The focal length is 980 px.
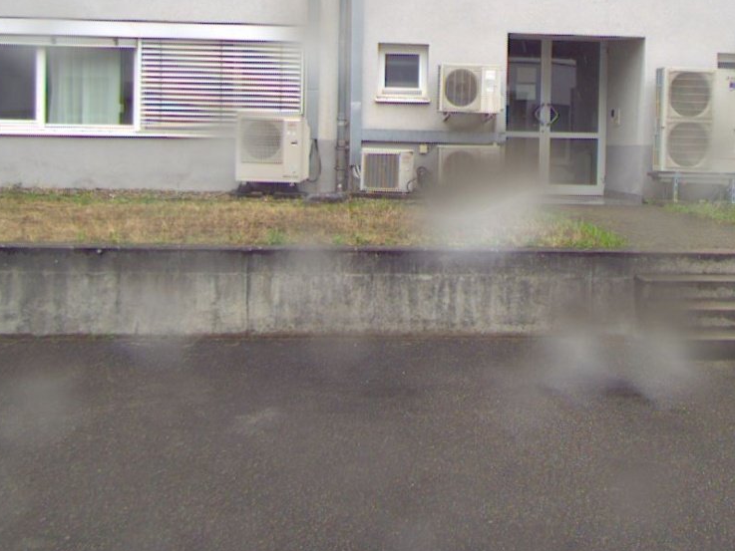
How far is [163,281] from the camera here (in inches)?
295

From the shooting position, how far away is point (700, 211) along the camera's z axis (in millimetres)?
10667

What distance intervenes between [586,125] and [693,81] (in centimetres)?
240

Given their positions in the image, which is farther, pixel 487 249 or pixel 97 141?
pixel 97 141

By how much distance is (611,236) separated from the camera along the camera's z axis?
8.05 meters

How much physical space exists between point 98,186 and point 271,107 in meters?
2.31

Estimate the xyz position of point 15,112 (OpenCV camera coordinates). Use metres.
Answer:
(-4.55, -2.03, 12.75)

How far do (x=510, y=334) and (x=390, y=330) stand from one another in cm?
93

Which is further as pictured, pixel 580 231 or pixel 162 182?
pixel 162 182

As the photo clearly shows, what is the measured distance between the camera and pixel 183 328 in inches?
296

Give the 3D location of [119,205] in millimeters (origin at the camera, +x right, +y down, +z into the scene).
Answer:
(-2461, -678, 9850)

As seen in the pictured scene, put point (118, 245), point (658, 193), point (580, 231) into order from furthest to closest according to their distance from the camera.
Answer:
1. point (658, 193)
2. point (580, 231)
3. point (118, 245)

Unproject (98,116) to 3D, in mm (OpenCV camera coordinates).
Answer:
(-3514, -2005, 12841)

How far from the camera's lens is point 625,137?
44.7ft

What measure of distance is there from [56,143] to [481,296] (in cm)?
718

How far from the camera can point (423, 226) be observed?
8.41 meters

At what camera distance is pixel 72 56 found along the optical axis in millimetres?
12960

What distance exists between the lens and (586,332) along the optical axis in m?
7.72

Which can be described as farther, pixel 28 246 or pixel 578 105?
pixel 578 105

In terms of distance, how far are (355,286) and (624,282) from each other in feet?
7.04

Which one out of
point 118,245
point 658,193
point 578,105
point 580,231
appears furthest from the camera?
point 578,105

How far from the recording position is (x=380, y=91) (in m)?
12.9

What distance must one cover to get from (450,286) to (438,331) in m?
0.35
